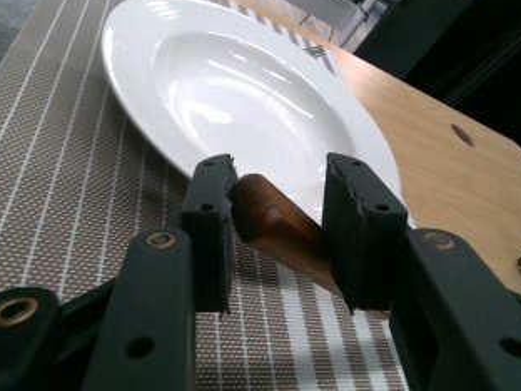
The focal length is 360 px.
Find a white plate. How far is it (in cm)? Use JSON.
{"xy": [222, 89], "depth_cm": 26.3}
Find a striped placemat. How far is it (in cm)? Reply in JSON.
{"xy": [55, 182], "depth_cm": 15.9}
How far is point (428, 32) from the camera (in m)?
1.726
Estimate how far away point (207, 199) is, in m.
0.085
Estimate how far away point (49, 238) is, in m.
0.143
